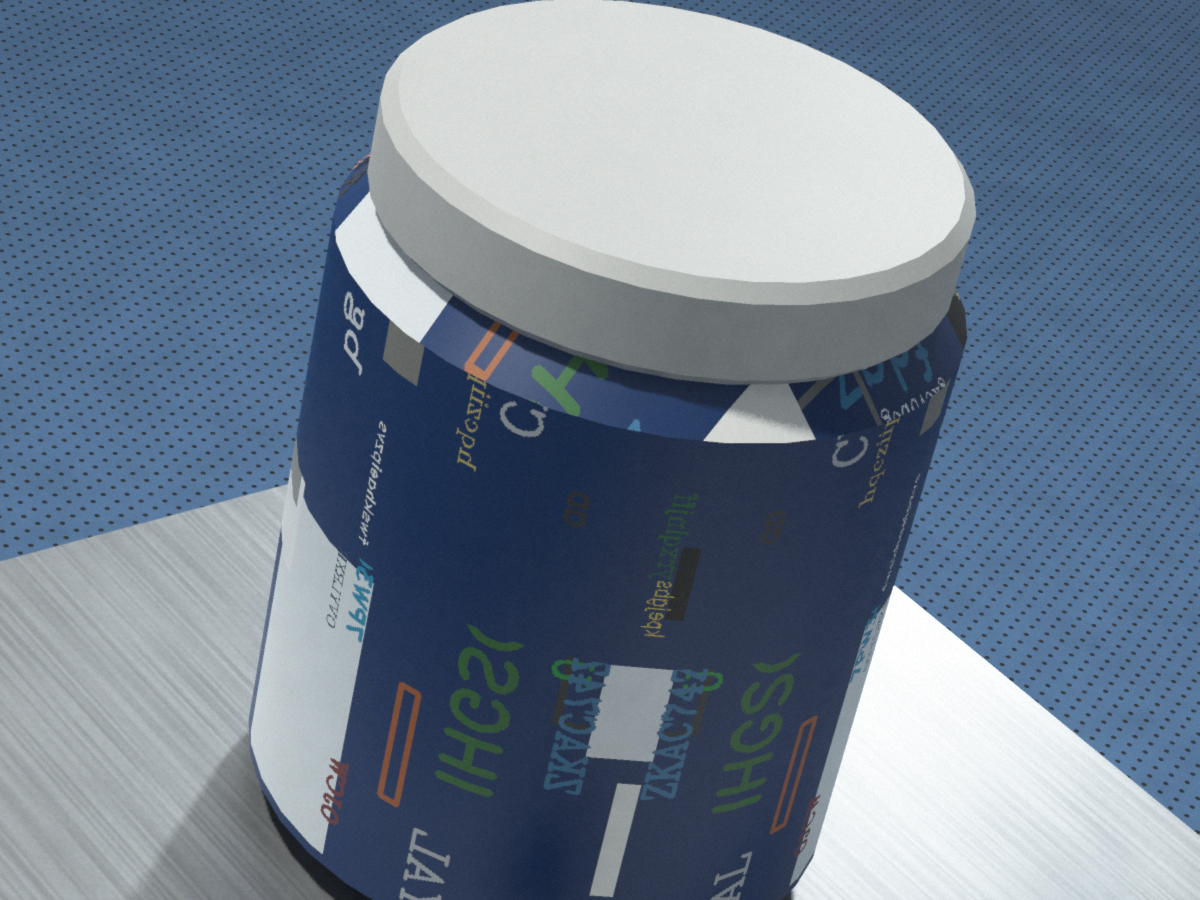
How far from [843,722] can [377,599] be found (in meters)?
0.070

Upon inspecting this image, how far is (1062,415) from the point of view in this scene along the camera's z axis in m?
3.192

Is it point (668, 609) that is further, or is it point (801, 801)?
point (801, 801)

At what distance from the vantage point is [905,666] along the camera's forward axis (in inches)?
20.53

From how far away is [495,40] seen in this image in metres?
0.428

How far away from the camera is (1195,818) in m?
2.672

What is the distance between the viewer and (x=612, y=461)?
1.290 ft

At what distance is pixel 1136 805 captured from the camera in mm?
502

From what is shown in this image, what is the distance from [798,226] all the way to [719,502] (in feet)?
0.119

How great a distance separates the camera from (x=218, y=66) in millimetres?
3473

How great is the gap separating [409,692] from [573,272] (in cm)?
6.8

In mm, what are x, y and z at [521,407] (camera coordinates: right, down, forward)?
(-10, -5, 393)

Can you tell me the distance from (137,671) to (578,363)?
4.73 inches

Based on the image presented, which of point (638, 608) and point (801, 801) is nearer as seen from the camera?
point (638, 608)

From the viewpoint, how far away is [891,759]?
50.0 cm

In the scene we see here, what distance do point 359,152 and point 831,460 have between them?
118.11 inches

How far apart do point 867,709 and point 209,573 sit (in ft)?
0.352

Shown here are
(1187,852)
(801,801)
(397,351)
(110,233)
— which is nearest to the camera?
(397,351)

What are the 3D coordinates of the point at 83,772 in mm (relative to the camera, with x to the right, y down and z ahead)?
(-75, 47, 460)

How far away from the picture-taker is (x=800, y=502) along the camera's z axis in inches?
15.85

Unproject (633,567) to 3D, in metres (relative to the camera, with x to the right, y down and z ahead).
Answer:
(0.004, 0.015, 0.402)

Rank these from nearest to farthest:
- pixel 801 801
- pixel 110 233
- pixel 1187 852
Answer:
pixel 801 801 < pixel 1187 852 < pixel 110 233
